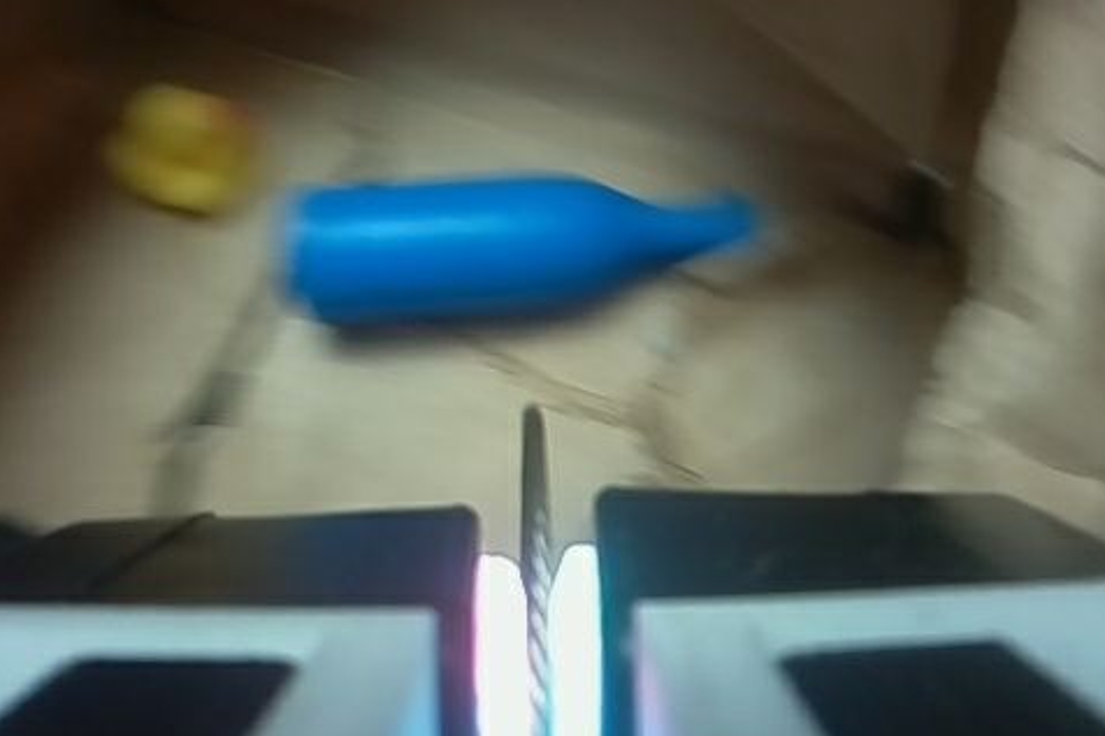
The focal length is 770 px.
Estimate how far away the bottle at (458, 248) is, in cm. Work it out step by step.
Real size: about 11.1 cm
Edge pixels: (284, 259), (755, 232)
Size in the image = sqrt((755 - 284)^2 + (259 - 232)^2) = 472 px
Depth = focal length * real size / size in the image = 770 * 11.1 / 472 = 18.1 cm
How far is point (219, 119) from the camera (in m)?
0.186
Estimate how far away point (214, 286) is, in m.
0.196
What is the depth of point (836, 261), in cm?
19.0
